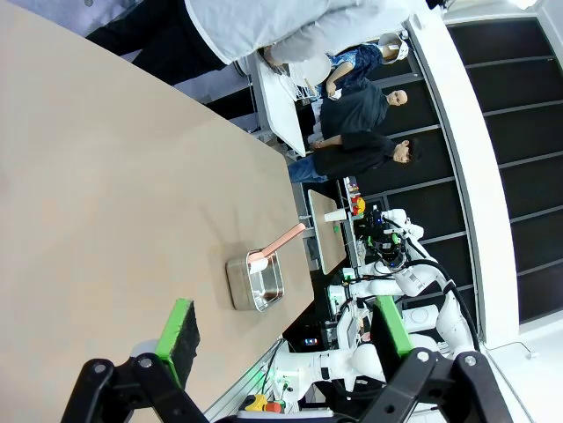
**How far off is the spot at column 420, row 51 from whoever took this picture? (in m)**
It's roughly 3.156 meters from the lens.

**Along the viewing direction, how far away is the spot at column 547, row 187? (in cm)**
Roughly 267.9 centimeters from the viewpoint.

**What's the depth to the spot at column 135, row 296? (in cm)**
The depth is 38.7 centimeters.

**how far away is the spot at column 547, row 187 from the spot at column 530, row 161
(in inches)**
It's about 14.1 inches.

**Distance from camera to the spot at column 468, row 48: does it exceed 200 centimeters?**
Yes

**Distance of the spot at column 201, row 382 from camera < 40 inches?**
Yes

